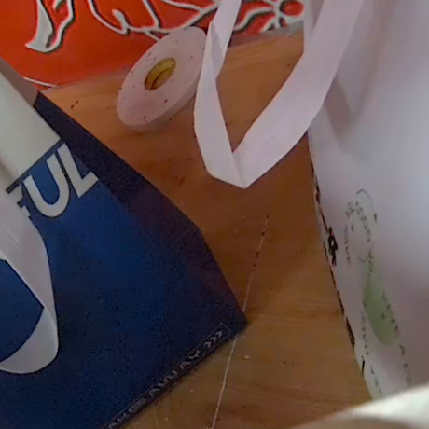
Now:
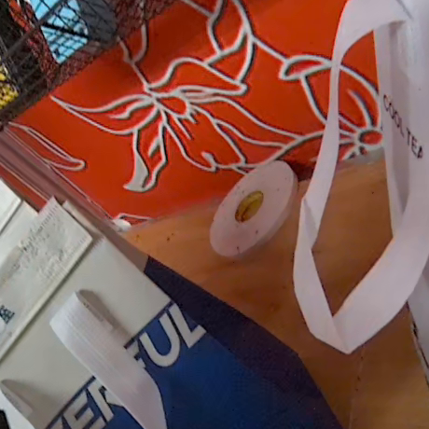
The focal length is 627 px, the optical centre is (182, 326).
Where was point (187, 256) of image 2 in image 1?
[92, 123]
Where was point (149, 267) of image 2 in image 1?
[39, 102]
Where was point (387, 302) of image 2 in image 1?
[289, 128]
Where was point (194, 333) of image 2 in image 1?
[85, 181]
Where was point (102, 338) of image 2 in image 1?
out of view
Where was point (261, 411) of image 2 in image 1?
[155, 275]
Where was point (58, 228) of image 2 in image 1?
out of view
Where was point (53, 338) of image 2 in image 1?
out of view
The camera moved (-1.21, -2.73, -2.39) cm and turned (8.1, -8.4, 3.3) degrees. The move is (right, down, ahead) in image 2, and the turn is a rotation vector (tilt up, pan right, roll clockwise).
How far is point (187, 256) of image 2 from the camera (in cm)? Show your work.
Same point in image 1: (92, 123)
Lens distortion: small, but non-square pixels can throw off triangulation
Estimated depth: about 78.7 cm
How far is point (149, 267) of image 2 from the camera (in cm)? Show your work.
Same point in image 1: (39, 102)
Lens distortion: small, but non-square pixels can throw off triangulation
Estimated depth: about 39.4 cm
